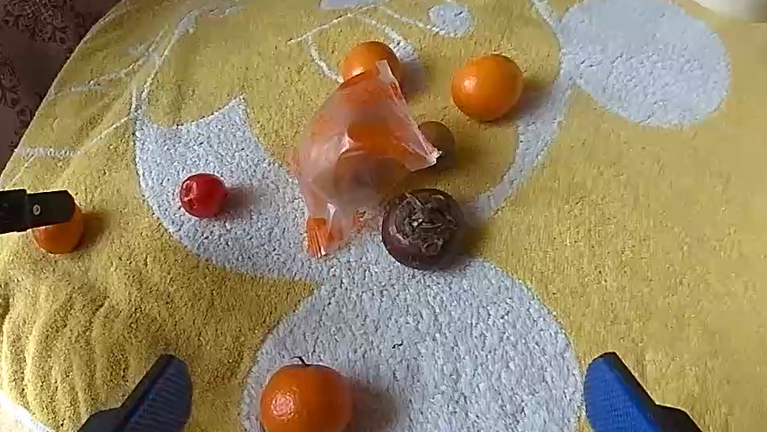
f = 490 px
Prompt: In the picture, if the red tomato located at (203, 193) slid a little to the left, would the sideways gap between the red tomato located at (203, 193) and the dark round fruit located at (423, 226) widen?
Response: yes

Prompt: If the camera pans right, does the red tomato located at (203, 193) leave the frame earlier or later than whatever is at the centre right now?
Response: earlier

